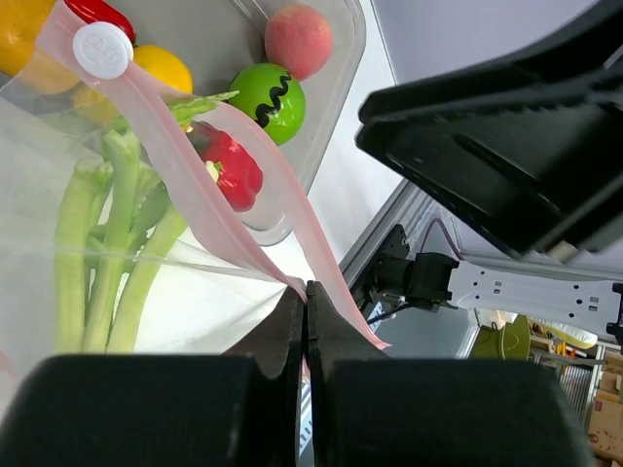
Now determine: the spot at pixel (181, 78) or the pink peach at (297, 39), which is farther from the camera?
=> The pink peach at (297, 39)
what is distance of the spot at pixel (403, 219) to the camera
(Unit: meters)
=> 0.721 m
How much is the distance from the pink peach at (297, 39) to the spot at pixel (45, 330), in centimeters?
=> 35.2 cm
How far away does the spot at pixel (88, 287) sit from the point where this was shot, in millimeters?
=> 196 mm
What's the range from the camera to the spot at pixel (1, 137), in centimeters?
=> 19.3 cm
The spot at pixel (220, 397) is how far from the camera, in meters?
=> 0.031 m
